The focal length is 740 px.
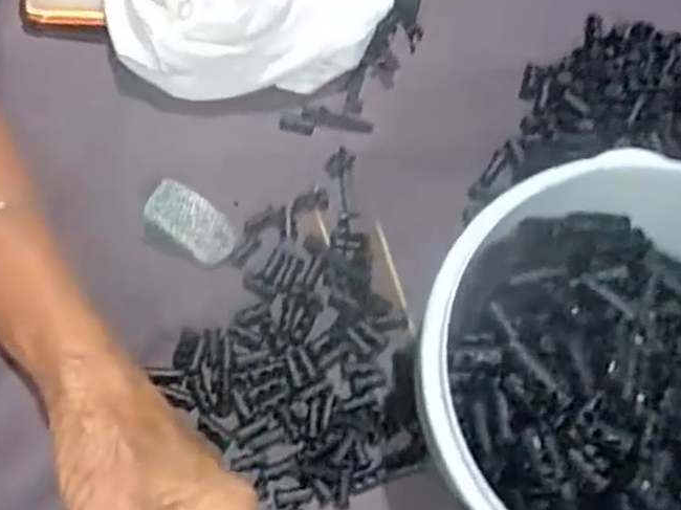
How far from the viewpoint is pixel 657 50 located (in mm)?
392

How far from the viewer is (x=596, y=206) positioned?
33.5 cm

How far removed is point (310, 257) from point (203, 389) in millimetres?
79

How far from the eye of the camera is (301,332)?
34.2 centimetres

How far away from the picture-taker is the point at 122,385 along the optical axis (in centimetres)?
26.0

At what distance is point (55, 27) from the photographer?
0.367 meters

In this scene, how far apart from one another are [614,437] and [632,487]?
0.74 inches

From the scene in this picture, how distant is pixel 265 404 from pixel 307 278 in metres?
0.062

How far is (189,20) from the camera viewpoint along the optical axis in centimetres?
33.6

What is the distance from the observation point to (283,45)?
0.353m

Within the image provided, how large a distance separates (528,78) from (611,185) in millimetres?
94

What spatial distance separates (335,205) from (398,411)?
0.331ft

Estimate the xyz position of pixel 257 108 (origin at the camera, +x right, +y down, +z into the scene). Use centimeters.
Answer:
(-4.4, -7.4, 37.5)

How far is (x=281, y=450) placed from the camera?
325mm

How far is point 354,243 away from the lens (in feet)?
1.172

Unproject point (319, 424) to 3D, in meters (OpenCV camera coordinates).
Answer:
(-0.011, 0.075, 0.329)

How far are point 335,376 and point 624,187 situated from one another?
142 mm

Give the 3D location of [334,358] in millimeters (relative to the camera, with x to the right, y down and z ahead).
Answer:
(-4, 47, 339)
